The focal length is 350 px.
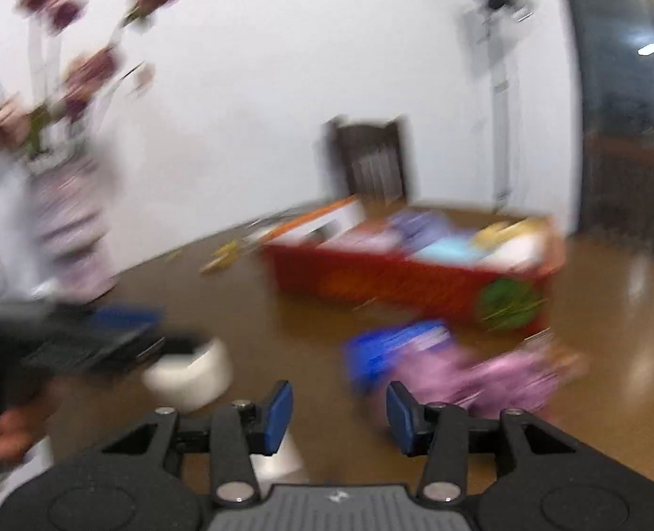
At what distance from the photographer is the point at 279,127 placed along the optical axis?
2.822 ft

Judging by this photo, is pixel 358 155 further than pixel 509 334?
Yes

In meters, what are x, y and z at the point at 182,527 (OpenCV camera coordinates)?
(-0.024, 0.041, 0.041)

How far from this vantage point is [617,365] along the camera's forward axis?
0.223 m

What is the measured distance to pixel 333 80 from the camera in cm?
96.3

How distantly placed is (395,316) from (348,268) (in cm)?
6.9

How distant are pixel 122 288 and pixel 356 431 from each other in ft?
1.633

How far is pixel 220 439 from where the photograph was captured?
0.234 ft

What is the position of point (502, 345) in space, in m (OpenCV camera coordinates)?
(0.157, 0.069, 0.281)

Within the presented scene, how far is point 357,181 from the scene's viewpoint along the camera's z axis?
39.39 inches

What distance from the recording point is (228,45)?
69.6cm

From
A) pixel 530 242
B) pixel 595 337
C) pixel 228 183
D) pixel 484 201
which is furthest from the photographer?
pixel 484 201

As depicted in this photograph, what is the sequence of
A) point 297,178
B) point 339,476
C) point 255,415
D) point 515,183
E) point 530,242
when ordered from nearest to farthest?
point 255,415, point 339,476, point 530,242, point 297,178, point 515,183

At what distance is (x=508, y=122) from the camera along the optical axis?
5.215 ft

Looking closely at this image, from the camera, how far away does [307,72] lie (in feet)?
2.905

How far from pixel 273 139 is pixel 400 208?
0.463 meters

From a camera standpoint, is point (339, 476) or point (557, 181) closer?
point (339, 476)

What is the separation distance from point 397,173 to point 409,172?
52 mm

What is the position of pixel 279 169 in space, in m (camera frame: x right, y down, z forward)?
(-0.125, -0.254, 0.891)

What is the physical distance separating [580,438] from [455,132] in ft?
5.616

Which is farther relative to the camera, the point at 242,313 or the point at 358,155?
the point at 358,155

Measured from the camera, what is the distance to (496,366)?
0.659 feet

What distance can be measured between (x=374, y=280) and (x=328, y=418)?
16.0 cm
